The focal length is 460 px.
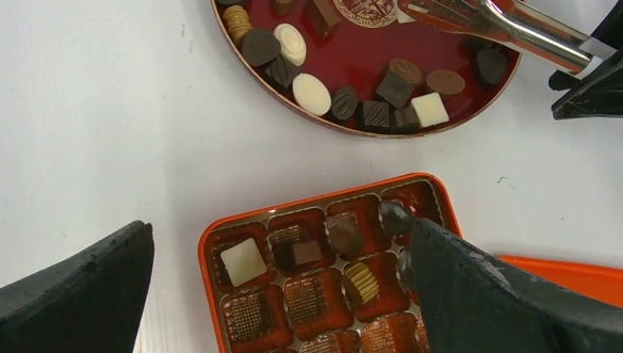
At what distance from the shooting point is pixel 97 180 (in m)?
0.34

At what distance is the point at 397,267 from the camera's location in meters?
0.35

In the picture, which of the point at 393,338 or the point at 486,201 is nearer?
the point at 393,338

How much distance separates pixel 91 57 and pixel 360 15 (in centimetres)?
24.1

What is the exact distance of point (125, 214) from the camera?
340mm

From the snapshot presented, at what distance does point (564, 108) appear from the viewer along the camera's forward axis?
0.36 meters

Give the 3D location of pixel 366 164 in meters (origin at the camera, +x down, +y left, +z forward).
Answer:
(-0.010, -0.046, 0.397)

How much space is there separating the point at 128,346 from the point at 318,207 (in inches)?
8.42

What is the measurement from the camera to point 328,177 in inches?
15.21

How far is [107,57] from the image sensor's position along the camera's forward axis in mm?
367

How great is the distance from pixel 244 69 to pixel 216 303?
19.4 cm

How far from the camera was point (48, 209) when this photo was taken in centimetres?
32.8

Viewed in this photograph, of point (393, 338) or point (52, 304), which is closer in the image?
point (52, 304)

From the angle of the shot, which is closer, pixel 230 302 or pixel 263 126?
pixel 230 302

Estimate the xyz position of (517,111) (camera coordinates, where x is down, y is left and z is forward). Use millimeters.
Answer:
(-62, -194, 446)

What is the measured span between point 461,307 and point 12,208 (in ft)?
1.09

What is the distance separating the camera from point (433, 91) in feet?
1.34

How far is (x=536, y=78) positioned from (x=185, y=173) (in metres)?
0.35

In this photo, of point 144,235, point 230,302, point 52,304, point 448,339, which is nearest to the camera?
point 52,304

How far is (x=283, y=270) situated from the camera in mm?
337

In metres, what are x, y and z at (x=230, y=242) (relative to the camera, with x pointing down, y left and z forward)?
(0.048, 0.059, 0.333)

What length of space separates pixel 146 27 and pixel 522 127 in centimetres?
35.3

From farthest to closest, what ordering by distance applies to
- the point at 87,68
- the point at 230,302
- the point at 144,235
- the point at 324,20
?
the point at 324,20
the point at 87,68
the point at 230,302
the point at 144,235
